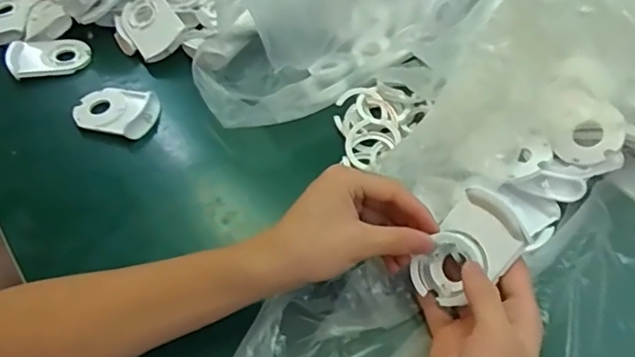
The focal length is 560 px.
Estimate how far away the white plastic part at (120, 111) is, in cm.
56.1
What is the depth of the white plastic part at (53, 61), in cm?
61.7
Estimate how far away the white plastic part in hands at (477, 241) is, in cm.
38.9
